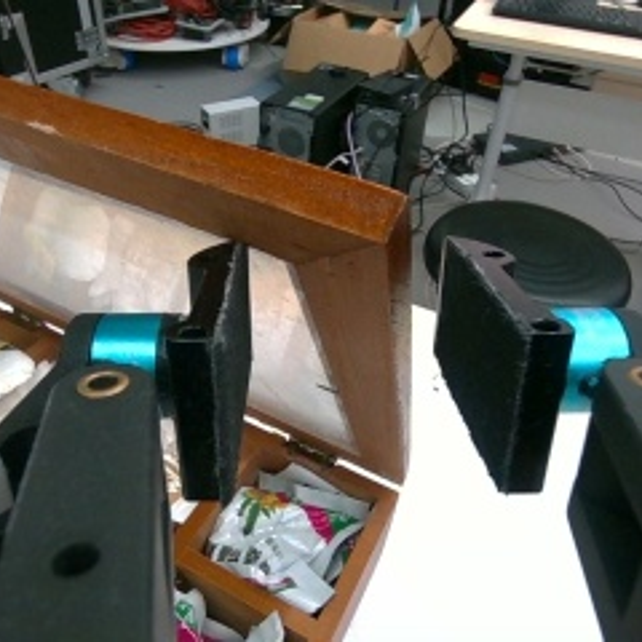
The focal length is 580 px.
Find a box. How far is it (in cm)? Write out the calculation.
Pixel: (330, 38)
Opposite edges: (291, 37), (454, 47)
Size in the image = sqrt((454 - 291)^2 + (47 - 37)^2) = 163 px
Physical size ≈ 68.4 cm
Depth = focal length * physical size / size in the image = 580 * 68.4 / 163 = 243.4 cm
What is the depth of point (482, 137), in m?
2.180
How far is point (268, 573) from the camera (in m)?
0.214
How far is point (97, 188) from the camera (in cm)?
13.7
